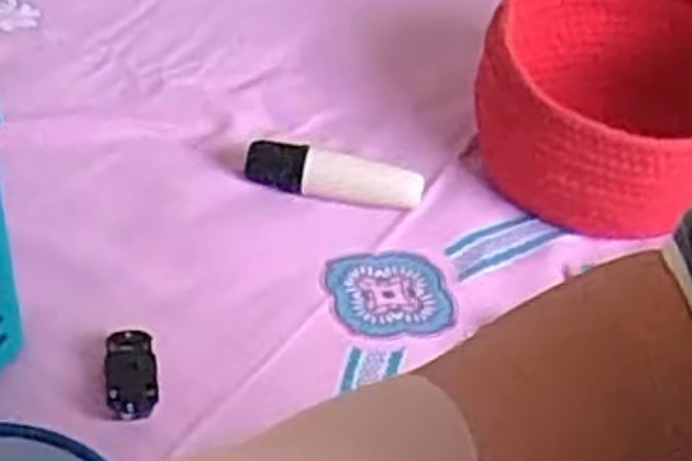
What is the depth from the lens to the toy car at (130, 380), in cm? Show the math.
Edge pixels: (127, 329), (133, 421)
Physical span across the view ≈ 5.9 cm
Span in pixels = √((133 - 127)² + (421 - 329)²) = 92 px
Focal length ≈ 1120 px
Distance = focal length × physical span / span in pixels = 1120 × 5.9 / 92 = 71.8 cm
